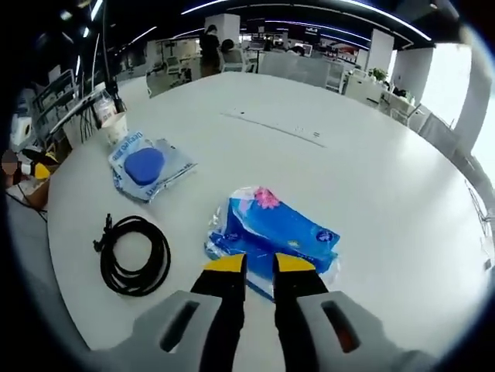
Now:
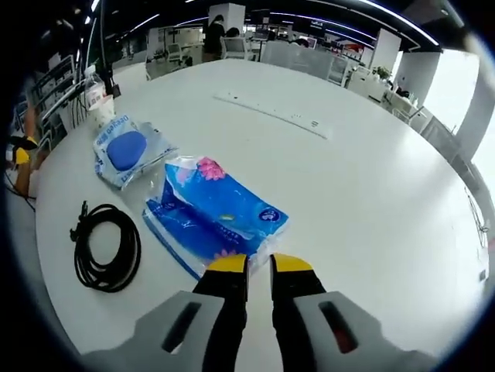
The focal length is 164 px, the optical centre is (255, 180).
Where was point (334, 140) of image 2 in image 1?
[335, 149]
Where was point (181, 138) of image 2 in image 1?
[197, 154]
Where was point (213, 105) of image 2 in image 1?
[222, 121]
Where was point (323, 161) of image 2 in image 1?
[327, 169]
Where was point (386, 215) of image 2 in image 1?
[386, 214]
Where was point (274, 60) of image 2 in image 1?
[272, 69]
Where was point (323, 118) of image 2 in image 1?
[325, 129]
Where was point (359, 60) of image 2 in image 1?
[354, 62]
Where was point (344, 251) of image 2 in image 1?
[350, 246]
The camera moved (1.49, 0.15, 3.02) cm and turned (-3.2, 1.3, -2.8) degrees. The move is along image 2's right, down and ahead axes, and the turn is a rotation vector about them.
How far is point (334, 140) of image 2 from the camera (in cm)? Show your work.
In image 1: (335, 149)
Lens distortion: too large to triangulate
Depth ≈ 29.8 cm
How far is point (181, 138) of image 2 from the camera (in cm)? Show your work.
In image 1: (197, 154)
Lens distortion: too large to triangulate
Depth ≈ 25.7 cm
